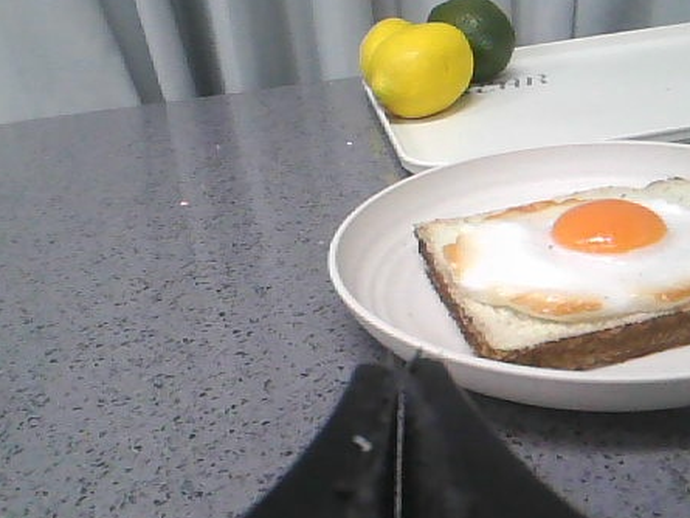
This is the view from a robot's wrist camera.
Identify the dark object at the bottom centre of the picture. It is the dark, blurry gripper of the robot or hand-held tool.
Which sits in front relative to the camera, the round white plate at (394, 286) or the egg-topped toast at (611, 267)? The egg-topped toast.
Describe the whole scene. A round white plate holding a slice of toast topped with a fried egg sits on a speckled grey surface. Behind it is a white tray with yellow lemons and a dark green fruit at its corner, in front of a pale curtain-like backdrop. Dark gripper fingers are visible at the bottom of the picture.
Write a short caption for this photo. A fried egg on toast is served on a white plate, with lemons and a green fruit in the background.
